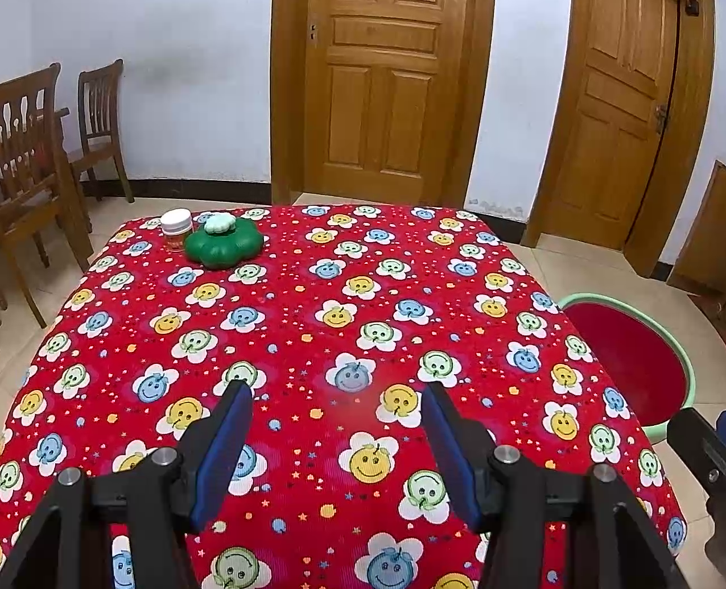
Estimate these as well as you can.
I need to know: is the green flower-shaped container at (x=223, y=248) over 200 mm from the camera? yes
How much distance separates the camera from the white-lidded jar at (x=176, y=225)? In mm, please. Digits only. 372
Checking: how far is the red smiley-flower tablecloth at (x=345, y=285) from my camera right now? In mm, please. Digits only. 358
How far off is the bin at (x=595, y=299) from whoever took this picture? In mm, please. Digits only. 442
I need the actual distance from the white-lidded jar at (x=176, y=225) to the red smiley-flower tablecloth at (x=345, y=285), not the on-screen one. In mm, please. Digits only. 218
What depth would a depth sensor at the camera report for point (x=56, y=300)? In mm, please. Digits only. 1056
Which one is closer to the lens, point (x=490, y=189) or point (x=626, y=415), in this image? point (x=626, y=415)
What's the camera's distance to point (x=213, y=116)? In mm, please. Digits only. 1520
